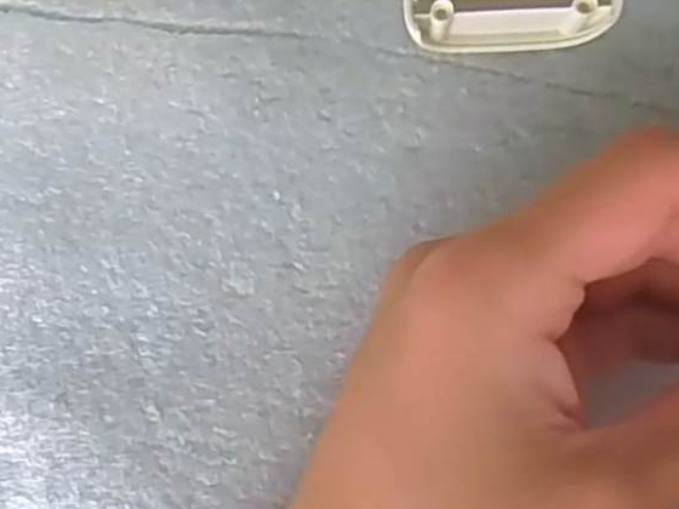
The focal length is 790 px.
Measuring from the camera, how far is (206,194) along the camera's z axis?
0.201 m

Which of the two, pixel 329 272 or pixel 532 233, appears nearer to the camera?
pixel 532 233

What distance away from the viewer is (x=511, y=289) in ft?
0.463

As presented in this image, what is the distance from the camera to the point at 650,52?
208 millimetres

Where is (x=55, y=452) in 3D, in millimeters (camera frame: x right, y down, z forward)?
(-75, 52, 198)

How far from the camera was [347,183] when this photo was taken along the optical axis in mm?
202

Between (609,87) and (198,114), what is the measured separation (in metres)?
0.100

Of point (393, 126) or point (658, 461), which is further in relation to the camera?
point (393, 126)

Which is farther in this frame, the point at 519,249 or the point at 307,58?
the point at 307,58

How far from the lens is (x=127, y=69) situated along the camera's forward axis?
0.200 meters

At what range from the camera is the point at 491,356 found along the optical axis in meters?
0.141

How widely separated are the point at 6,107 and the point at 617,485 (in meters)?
0.165

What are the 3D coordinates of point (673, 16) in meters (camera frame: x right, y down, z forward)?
(0.078, -0.056, 0.209)

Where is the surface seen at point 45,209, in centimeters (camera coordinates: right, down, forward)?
(-7.6, -1.2, 19.8)

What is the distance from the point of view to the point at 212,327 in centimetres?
20.0

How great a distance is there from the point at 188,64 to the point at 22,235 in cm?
6.1

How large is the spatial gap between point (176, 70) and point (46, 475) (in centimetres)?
11.0

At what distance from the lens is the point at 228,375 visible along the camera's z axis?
7.84 inches

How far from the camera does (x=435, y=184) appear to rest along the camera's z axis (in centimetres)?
20.3

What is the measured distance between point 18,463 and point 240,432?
0.061 metres
